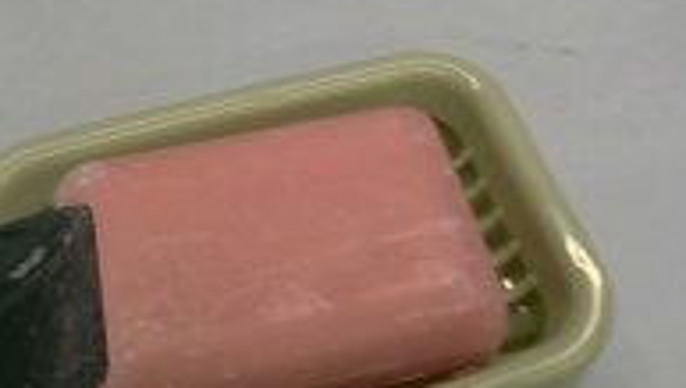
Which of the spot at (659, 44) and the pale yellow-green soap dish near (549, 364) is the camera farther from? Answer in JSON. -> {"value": "spot at (659, 44)"}
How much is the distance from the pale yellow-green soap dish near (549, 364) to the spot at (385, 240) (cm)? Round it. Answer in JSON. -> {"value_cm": 4}
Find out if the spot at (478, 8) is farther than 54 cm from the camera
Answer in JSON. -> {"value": false}
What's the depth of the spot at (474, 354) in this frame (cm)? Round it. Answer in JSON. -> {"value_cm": 14}
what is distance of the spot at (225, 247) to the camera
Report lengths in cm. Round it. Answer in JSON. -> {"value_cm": 14}
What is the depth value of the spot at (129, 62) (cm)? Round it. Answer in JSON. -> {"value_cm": 22}
